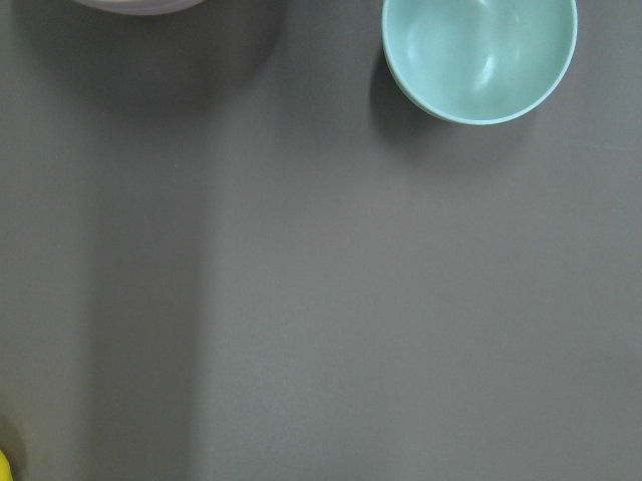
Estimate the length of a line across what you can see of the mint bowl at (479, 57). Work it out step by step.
Real span ≈ 12.7 cm
Edge pixels: (387, 62), (570, 62)
Span in the image = 570 - 387 = 183 px
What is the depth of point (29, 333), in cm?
36.2
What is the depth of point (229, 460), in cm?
37.9
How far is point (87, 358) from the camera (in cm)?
36.6
